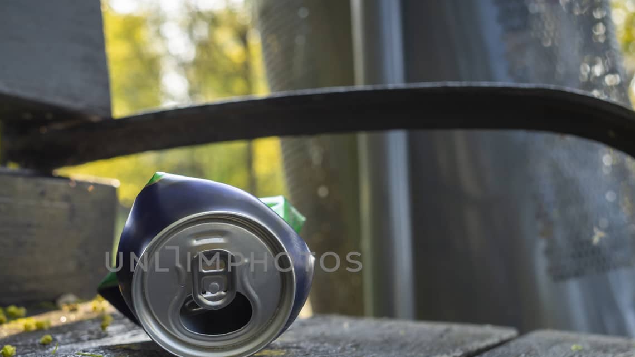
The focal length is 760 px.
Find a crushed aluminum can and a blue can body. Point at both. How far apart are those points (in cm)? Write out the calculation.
Crushed aluminum can: pixel (209, 267), depth ≈ 25.3 cm
Blue can body: pixel (194, 202), depth ≈ 25.2 cm
Gap across the image ≈ 2.2 cm
Depth gap = 25.3 - 25.2 = 0.1 cm
Straight-line distance = √(gap across the image² + depth gap²) = √(2.2² + 0.1²) = 2.2 cm
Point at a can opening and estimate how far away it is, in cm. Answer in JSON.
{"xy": [216, 316], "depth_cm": 27.2}
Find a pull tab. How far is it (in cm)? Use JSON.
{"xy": [213, 279], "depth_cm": 25.4}
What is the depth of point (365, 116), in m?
0.37
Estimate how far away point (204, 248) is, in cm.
25.1
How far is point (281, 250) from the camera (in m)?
0.26
